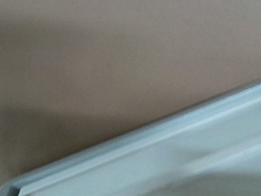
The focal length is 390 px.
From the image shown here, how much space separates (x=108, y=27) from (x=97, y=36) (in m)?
0.011

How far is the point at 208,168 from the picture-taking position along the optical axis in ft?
0.754

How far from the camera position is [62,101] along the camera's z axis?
30.9 cm

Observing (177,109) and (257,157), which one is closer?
(257,157)

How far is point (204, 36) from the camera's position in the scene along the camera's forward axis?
0.298 m

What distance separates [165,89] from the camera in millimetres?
311

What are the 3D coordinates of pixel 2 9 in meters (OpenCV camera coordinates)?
(-0.094, -0.066, 0.279)

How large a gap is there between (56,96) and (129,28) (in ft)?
0.259

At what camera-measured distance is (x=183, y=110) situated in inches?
12.38

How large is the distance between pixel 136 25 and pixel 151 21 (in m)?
0.012

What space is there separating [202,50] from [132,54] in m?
0.056

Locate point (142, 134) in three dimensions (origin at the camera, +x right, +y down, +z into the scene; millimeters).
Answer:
(9, 28, 305)

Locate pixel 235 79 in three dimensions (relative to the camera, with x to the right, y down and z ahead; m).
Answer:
(0.086, -0.015, 0.313)

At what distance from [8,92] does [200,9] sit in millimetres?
163

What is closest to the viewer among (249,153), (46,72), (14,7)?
(249,153)

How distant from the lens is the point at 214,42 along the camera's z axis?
11.81 inches

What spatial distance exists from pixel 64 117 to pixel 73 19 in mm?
80

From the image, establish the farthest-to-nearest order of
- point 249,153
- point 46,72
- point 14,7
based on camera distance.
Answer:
point 46,72
point 14,7
point 249,153

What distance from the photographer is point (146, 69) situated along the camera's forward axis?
0.304 m

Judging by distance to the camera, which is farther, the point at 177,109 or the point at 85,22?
the point at 177,109

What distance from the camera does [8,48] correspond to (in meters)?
0.290

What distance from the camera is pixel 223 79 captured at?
1.023 ft
